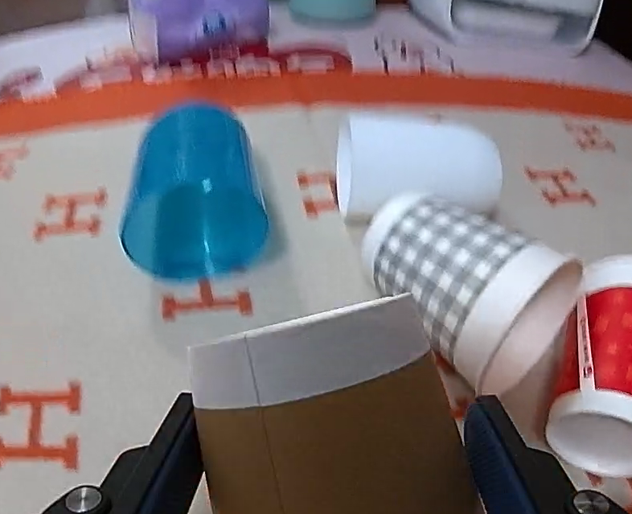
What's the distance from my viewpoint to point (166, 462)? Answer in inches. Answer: 3.4in
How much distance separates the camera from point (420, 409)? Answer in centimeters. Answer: 9.2cm
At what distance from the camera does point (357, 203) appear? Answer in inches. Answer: 10.5in
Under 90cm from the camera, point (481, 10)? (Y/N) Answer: Y
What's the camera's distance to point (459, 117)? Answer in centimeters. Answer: 40.6cm
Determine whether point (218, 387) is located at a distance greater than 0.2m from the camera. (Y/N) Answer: N
